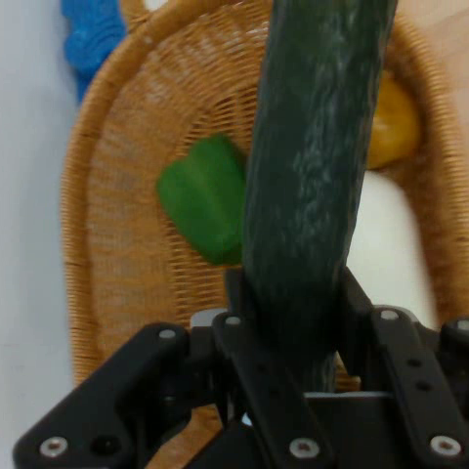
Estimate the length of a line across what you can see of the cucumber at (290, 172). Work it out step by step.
True size: about 3.1 cm
Edges: (248, 165), (361, 185)
Size in pixels = sqrt((361 - 248)^2 + (185 - 165)^2) = 115 px
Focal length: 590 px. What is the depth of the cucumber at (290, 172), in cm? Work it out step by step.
Distance = focal length * true size / size in pixels = 590 * 3.1 / 115 = 15.9 cm
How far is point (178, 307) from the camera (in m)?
0.45
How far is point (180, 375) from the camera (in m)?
0.14
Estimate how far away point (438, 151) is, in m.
0.33
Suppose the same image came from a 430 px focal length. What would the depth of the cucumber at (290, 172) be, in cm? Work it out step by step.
Distance = focal length * true size / size in pixels = 430 * 3.1 / 115 = 11.6 cm
